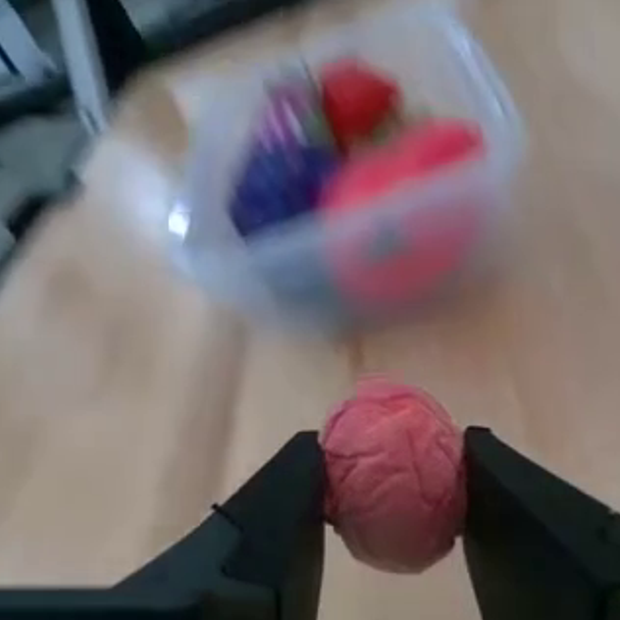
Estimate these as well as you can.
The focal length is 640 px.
Q: From this photo, how wide is the small red strawberry at (358, 91)?
A: 3.1 cm.
Q: Along the viewing direction, how far away is the small red strawberry at (358, 91)?
A: 25.7 cm.
